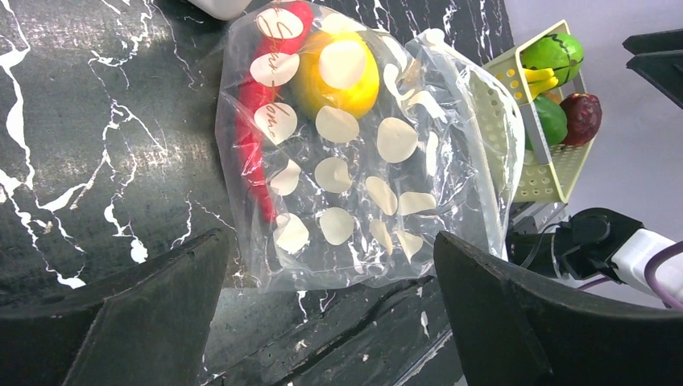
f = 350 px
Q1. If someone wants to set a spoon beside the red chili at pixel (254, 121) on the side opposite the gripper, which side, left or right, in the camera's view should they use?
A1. left

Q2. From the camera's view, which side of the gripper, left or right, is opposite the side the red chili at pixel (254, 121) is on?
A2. right

